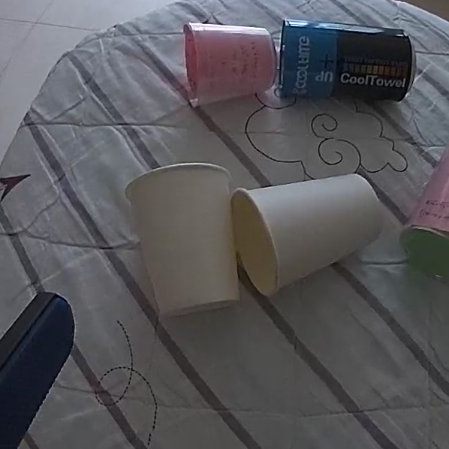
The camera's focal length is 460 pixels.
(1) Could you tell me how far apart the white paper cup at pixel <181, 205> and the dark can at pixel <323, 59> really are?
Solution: 16.6cm.
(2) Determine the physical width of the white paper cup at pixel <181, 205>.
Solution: 5.9cm.
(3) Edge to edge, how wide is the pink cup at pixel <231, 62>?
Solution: 7.4cm.
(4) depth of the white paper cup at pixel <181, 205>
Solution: 28.4cm.
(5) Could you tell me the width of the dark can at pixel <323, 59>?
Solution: 5.9cm.
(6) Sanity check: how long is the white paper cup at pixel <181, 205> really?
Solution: 9.1cm.
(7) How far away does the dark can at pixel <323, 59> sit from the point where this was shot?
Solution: 36.1cm.
